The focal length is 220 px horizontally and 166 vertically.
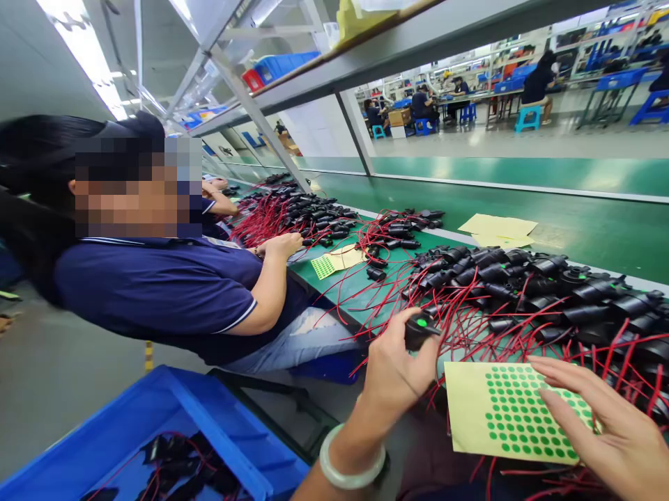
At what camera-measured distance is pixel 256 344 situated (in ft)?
2.355

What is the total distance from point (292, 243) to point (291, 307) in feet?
0.976

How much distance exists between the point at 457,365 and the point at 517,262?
0.872ft

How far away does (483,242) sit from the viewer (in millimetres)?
530

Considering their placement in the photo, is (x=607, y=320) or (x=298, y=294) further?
(x=298, y=294)

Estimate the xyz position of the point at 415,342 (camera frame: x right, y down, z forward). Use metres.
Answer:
(0.090, 0.139, 0.228)

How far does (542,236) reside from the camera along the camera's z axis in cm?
47.2

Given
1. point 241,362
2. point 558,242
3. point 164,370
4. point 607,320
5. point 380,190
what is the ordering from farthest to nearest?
point 380,190, point 241,362, point 164,370, point 558,242, point 607,320

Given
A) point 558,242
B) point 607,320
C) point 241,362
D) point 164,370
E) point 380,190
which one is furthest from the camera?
point 380,190

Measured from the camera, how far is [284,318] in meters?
0.753

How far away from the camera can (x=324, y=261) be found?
28.79 inches

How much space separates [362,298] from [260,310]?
0.757 ft

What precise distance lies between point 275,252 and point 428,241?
17.35 inches

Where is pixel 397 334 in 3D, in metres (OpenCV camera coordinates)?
(0.067, 0.120, 0.223)

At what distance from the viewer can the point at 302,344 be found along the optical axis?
71.5 centimetres

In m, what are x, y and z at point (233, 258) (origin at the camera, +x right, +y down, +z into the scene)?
(-0.237, 0.028, 0.621)

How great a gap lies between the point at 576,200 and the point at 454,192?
483 millimetres

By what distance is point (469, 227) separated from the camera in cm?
60.9

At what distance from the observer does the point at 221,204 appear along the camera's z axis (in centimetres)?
145.9

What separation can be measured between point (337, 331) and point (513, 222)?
713 millimetres

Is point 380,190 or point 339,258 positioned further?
point 380,190

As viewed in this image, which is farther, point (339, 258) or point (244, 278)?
point (339, 258)

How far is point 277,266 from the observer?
25.52 inches
